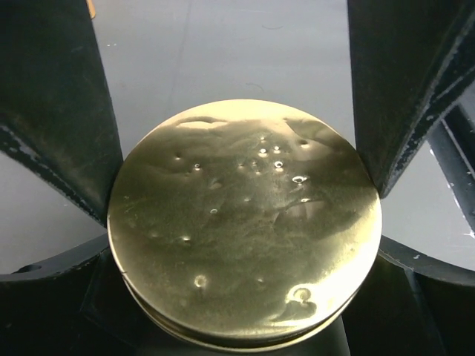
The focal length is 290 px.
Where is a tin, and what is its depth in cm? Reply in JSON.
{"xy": [245, 223], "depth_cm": 8.1}
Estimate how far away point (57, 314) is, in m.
0.07
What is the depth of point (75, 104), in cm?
7.7
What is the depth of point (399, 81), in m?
0.07
